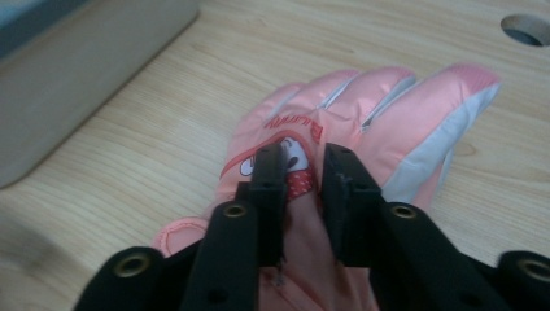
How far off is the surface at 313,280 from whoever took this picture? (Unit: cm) 8.9
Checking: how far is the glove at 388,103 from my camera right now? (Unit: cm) 12.5
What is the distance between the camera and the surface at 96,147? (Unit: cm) 21.3
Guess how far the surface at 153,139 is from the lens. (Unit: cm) 21.6
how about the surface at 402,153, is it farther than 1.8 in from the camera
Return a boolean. true
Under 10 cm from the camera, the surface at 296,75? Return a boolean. false
